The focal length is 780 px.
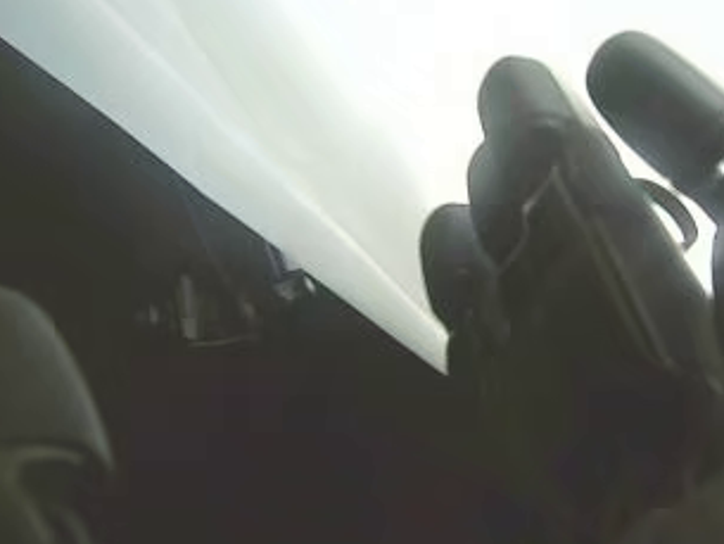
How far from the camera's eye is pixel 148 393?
530 millimetres

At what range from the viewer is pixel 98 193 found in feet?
1.68

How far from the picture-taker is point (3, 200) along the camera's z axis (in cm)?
50.2

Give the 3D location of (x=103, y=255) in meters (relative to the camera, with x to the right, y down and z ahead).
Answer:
(-0.147, -0.010, 0.515)

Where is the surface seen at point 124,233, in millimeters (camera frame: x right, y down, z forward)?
(-136, -22, 517)

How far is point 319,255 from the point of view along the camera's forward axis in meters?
0.55

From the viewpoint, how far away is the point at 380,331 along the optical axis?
0.58 m

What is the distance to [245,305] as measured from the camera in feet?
1.77

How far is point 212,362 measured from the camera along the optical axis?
535mm

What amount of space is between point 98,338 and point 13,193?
0.307 feet

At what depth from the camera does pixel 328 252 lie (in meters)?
0.56

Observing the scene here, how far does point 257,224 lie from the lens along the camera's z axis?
1.774 ft

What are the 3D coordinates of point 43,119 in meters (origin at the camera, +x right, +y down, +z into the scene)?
(-0.173, -0.086, 0.500)
